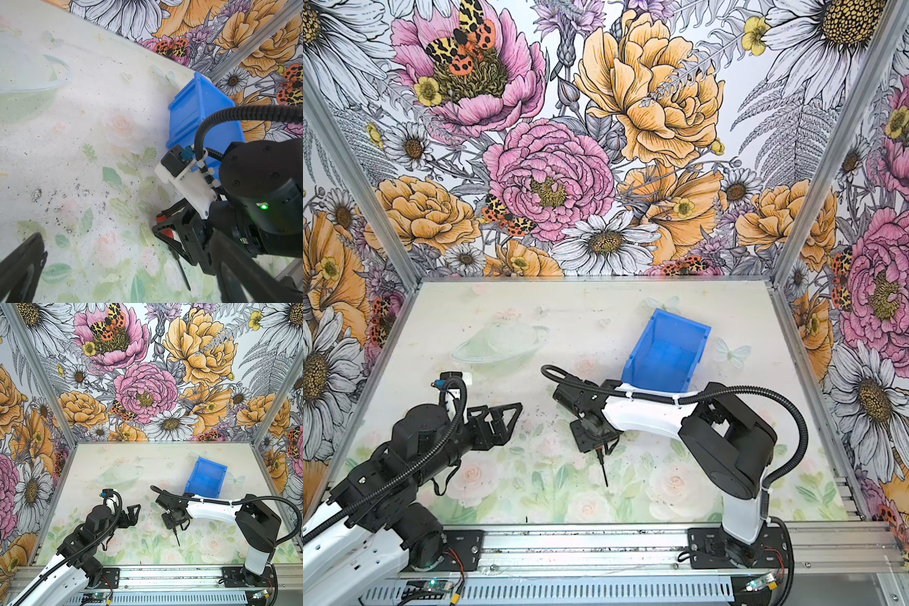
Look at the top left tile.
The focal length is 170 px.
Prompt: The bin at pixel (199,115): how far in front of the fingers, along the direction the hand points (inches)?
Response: 11.0

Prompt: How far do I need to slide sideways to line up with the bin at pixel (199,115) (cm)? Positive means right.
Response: 15.0

